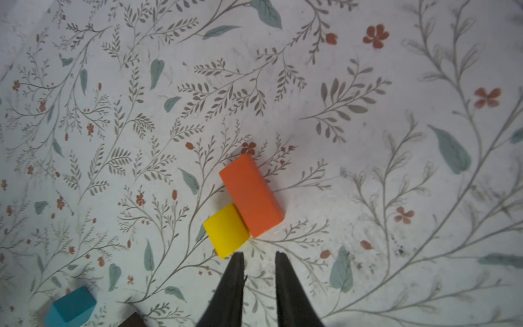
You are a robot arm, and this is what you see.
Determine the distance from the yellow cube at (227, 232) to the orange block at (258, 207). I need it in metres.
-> 0.030 m.
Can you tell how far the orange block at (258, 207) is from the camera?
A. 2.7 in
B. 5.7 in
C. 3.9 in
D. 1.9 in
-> B. 5.7 in
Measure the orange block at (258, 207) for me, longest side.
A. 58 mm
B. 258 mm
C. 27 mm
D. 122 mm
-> A. 58 mm
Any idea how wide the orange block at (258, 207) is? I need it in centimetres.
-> 3.0 cm.
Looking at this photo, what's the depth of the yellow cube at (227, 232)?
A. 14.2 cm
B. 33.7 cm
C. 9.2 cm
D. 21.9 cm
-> A. 14.2 cm
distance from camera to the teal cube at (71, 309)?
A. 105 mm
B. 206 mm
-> B. 206 mm
